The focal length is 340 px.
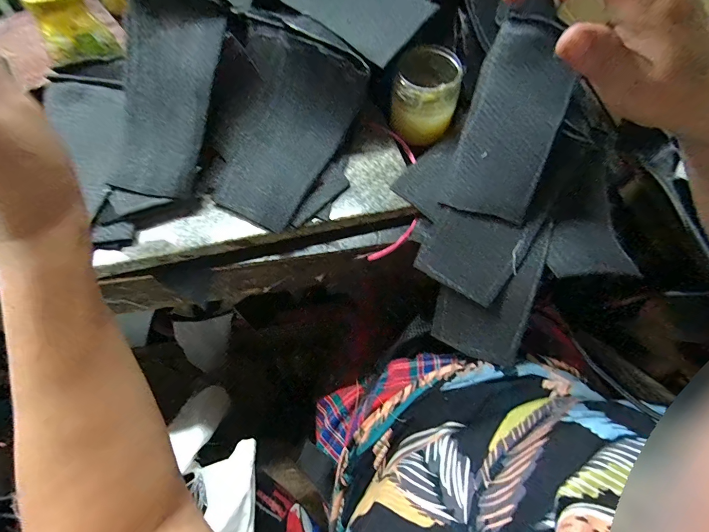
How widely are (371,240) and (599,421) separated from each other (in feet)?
0.786

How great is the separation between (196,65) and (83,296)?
0.828ft

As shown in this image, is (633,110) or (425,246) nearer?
(633,110)

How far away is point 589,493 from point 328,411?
0.988ft

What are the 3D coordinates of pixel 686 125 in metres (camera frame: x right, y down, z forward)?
(0.197, -0.083, 0.204)

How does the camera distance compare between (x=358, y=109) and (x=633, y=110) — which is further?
(x=358, y=109)

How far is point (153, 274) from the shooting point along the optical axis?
34.4 centimetres

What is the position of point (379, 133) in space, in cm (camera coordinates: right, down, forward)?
(2.9, -15.5, 40.3)

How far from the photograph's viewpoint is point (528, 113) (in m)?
0.341

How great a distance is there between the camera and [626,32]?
181 millimetres

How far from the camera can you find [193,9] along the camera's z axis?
0.336 metres

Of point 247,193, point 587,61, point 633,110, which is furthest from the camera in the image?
point 247,193

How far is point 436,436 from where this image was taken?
279mm

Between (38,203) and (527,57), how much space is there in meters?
0.419

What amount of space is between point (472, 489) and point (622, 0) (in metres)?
0.291

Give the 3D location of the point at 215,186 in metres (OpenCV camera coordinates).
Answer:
(-0.143, -0.082, 0.355)

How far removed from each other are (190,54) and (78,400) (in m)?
0.319

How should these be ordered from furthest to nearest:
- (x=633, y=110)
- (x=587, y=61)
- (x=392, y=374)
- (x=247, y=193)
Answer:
1. (x=392, y=374)
2. (x=247, y=193)
3. (x=633, y=110)
4. (x=587, y=61)

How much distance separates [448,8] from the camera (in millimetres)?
395

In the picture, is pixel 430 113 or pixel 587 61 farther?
pixel 430 113

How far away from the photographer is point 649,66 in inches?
7.13

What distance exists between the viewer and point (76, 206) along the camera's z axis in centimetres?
21.2

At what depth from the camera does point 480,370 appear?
0.346 metres
